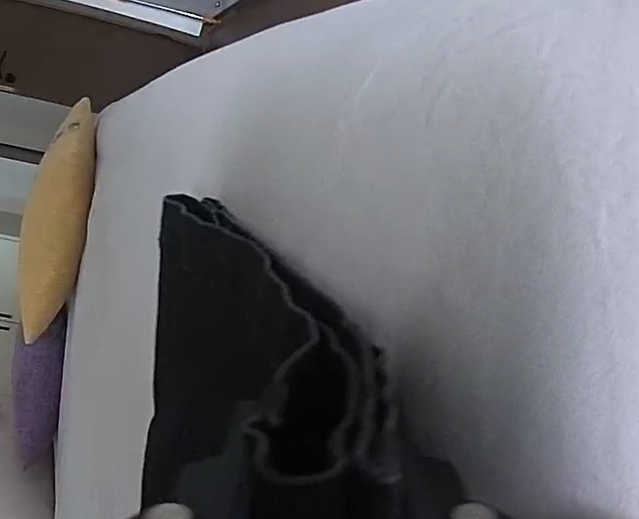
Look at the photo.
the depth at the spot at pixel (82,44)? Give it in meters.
2.987 m
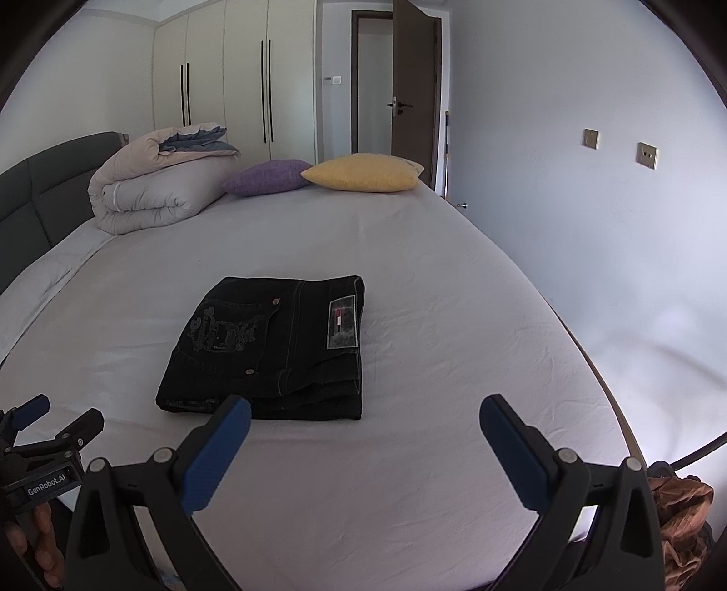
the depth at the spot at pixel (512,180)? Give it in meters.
1.857 m
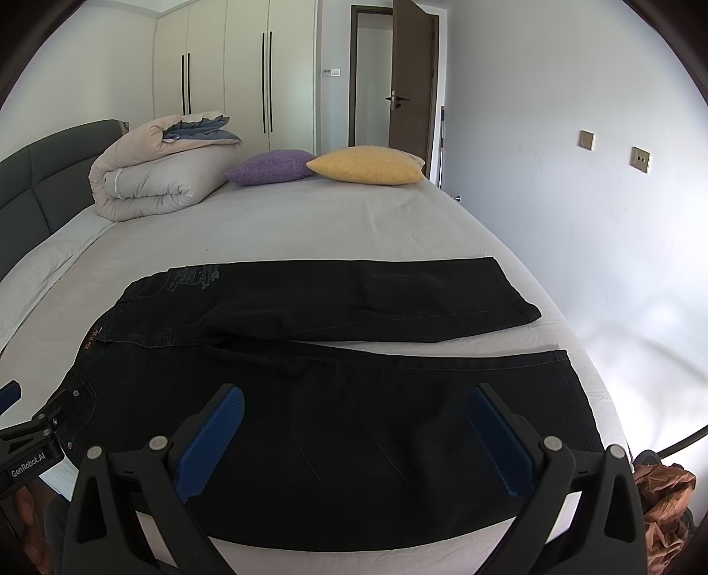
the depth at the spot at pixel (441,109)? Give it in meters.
2.865 m
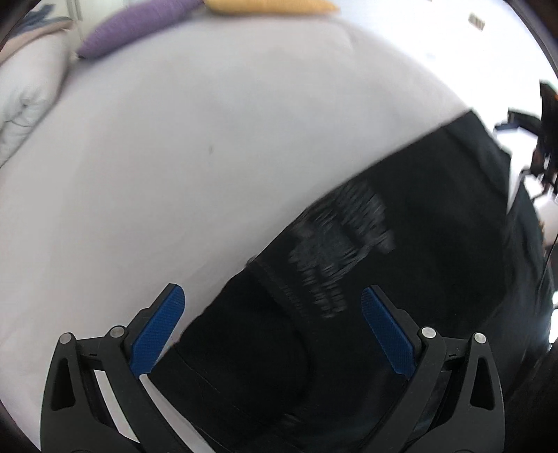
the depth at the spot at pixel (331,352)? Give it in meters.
0.144 m
